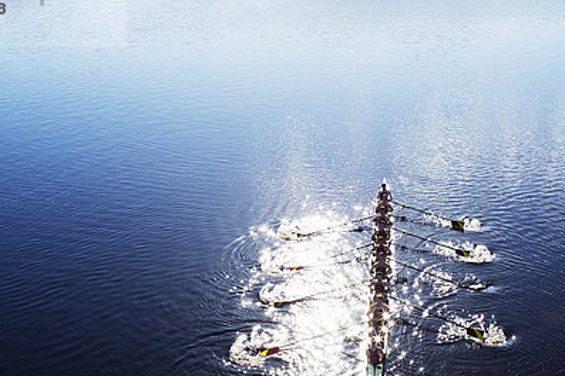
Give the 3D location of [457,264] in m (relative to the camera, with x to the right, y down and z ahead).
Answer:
(11.68, 5.07, 40.69)

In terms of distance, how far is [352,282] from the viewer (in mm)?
39646

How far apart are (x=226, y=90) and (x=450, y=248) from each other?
4629 cm

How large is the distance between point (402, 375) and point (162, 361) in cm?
1286

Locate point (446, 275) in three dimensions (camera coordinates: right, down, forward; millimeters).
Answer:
(10595, 5656, 39495)

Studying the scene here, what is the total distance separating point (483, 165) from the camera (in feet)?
184

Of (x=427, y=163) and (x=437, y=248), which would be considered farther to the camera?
(x=427, y=163)

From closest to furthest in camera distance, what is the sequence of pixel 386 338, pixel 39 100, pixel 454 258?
pixel 386 338 → pixel 454 258 → pixel 39 100

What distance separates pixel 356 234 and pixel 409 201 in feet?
22.8

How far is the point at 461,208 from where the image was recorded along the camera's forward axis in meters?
48.3

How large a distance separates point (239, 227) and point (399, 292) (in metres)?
14.4

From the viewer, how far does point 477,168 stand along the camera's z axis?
183 feet

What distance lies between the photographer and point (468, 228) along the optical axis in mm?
45064

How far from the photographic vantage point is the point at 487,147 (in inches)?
2375

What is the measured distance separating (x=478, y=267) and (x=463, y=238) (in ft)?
12.3

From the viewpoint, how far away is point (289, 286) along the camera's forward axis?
128ft

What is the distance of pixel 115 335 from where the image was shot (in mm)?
36112

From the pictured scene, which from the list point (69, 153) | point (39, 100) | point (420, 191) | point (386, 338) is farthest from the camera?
point (39, 100)

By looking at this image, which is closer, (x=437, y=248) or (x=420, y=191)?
(x=437, y=248)

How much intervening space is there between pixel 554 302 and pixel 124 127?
4818 centimetres

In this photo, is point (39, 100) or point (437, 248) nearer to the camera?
point (437, 248)

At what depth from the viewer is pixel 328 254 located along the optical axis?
141 feet

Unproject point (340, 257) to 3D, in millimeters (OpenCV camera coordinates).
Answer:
(4023, 4750, 42631)
